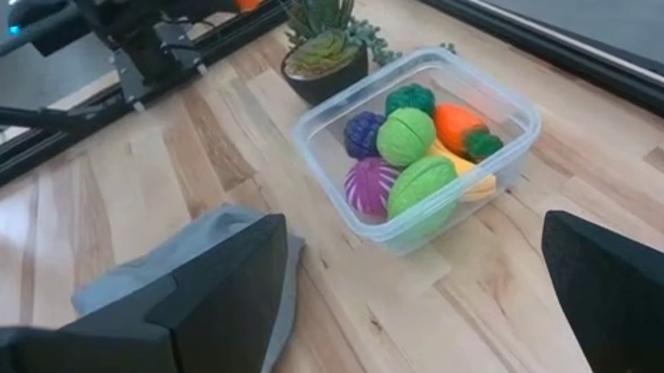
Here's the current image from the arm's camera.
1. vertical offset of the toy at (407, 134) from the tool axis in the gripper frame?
63 millimetres down
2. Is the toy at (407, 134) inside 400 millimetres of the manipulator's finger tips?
yes
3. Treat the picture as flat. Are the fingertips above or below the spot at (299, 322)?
above
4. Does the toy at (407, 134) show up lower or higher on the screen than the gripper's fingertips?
higher
